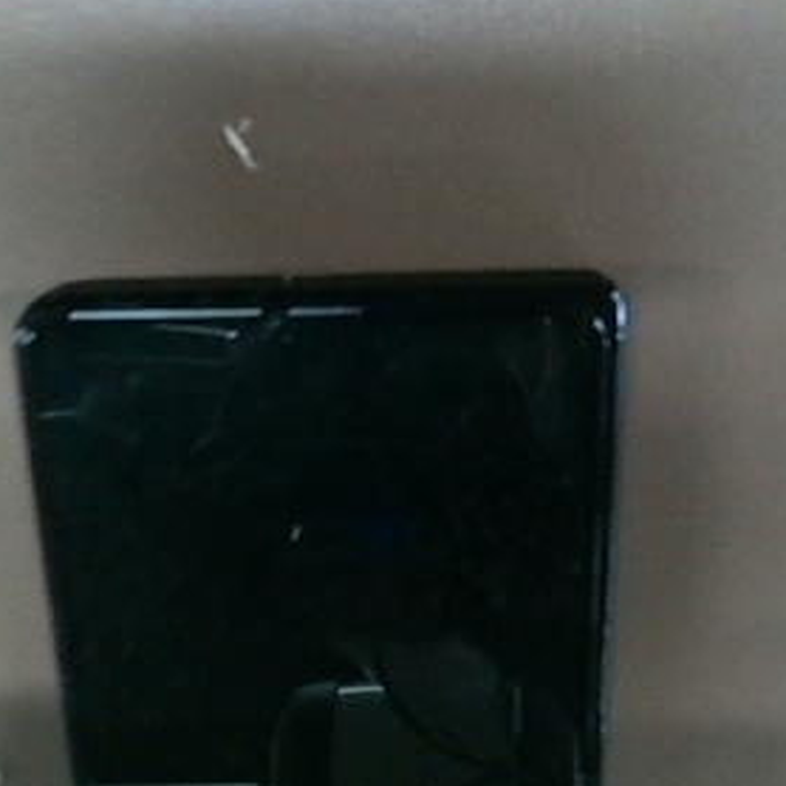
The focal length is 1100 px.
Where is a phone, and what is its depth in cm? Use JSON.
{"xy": [326, 493], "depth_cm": 12.7}
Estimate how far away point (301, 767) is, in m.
0.138
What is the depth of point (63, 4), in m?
0.118
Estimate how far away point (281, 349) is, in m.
0.121
